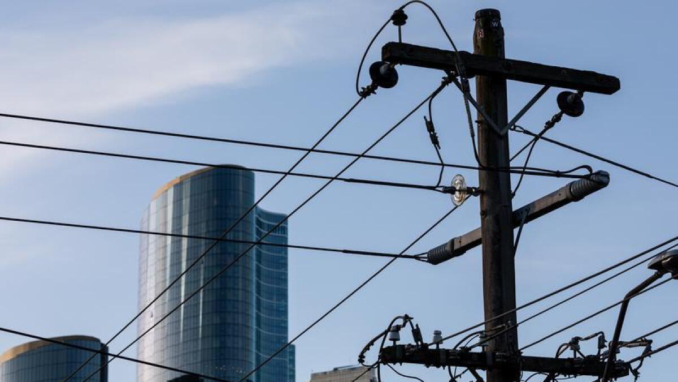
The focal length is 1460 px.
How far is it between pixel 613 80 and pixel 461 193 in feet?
8.24

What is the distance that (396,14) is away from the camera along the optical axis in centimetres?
1941

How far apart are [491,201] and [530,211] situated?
521 millimetres

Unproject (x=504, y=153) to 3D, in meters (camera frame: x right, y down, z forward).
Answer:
(2.15, -0.49, 18.97)

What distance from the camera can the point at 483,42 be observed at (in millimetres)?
19203

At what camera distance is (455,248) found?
757 inches

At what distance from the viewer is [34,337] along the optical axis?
2041cm

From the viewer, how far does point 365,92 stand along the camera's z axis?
63.1 ft

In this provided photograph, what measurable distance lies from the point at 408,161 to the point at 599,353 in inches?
138

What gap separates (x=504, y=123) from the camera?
19000 millimetres

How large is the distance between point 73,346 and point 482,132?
8081mm

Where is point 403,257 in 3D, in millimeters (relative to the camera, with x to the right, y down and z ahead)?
(894, 921, 20219)

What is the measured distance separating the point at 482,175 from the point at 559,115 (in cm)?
136

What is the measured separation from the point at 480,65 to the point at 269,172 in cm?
317

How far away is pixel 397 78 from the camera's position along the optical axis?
18438 millimetres

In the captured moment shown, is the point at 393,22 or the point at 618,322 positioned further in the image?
the point at 393,22

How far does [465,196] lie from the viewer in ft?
62.3

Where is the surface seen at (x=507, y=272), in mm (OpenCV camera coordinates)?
(2116, 1021, 18359)

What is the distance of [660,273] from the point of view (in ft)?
51.8
